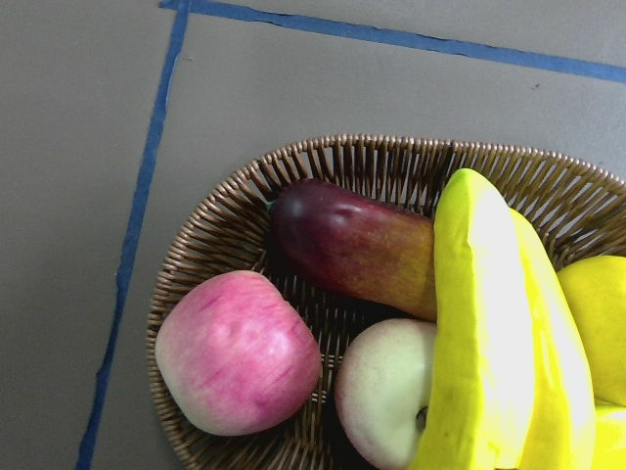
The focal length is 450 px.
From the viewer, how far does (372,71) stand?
0.30 m

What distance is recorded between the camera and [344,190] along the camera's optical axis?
0.25 metres

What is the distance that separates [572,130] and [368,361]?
204 mm

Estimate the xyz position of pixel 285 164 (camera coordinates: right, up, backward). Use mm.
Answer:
(-17, 39, -259)

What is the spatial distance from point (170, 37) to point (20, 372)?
0.811 ft

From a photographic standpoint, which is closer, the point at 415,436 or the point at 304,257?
the point at 415,436

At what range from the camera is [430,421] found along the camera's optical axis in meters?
0.19

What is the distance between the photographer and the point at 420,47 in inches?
11.78

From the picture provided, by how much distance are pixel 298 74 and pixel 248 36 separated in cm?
4.3

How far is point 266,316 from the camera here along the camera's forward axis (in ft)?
0.70

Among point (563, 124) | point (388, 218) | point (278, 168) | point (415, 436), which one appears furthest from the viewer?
point (563, 124)

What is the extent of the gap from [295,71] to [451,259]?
0.17m

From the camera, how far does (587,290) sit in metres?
0.23

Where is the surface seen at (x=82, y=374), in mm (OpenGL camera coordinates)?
(-154, -93, -300)

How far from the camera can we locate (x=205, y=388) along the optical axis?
203mm

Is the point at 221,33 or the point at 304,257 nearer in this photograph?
the point at 304,257

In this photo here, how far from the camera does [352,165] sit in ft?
0.88

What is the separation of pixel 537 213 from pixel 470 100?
0.278 feet

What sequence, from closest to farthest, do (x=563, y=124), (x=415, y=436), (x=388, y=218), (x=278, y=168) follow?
(x=415, y=436) → (x=388, y=218) → (x=278, y=168) → (x=563, y=124)

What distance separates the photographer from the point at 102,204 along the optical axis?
0.30m

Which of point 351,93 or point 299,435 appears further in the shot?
point 351,93

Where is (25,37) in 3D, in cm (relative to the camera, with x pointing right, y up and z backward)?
(-20.1, 13.6, -31.3)

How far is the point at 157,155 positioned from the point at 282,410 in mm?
186
